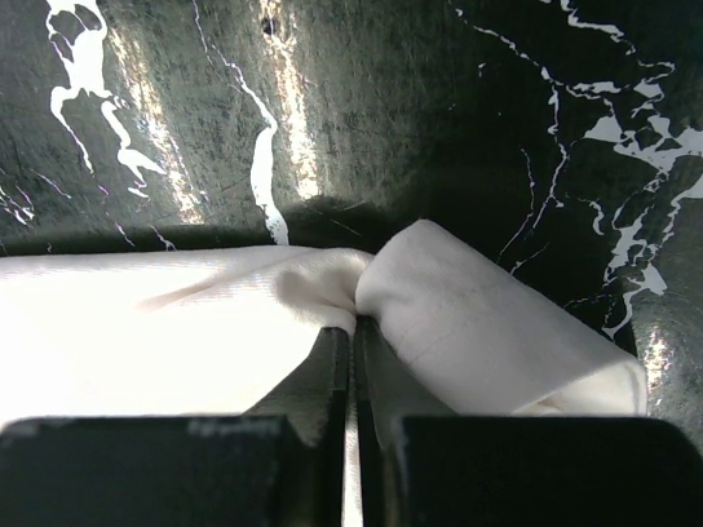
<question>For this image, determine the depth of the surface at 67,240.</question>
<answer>About 16.4 centimetres</answer>
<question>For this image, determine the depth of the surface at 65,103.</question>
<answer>About 13.1 centimetres</answer>
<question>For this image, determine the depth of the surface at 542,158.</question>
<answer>About 10.9 centimetres</answer>
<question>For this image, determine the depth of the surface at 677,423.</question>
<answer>About 15.1 centimetres</answer>
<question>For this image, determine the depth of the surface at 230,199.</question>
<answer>About 13.7 centimetres</answer>
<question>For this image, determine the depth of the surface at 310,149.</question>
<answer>About 12.2 centimetres</answer>
